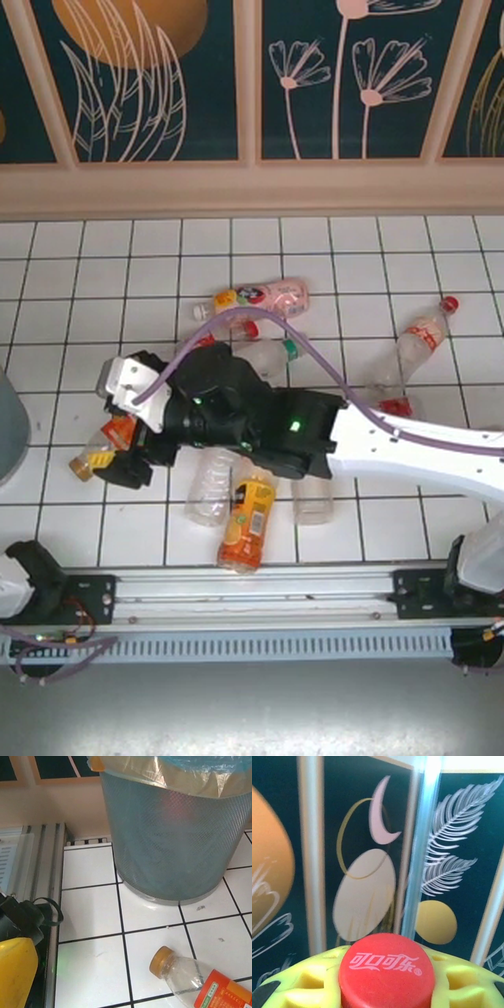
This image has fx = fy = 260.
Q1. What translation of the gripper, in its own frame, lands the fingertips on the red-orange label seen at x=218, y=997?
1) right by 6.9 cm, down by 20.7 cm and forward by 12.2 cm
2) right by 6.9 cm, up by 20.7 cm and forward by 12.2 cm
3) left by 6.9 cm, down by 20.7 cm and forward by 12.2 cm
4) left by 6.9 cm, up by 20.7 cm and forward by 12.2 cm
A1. 1

